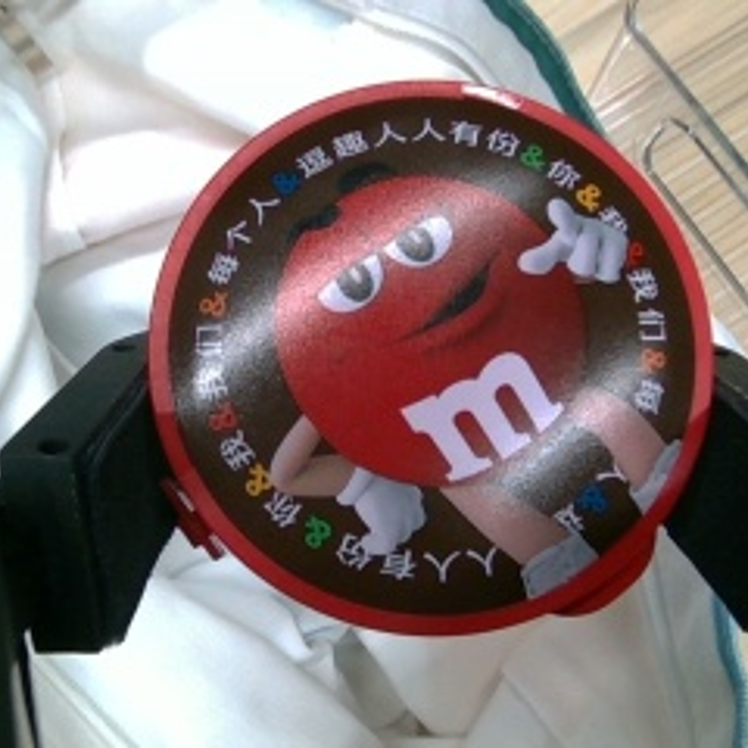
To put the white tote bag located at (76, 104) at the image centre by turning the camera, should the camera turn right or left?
left
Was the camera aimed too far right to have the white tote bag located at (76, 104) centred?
yes
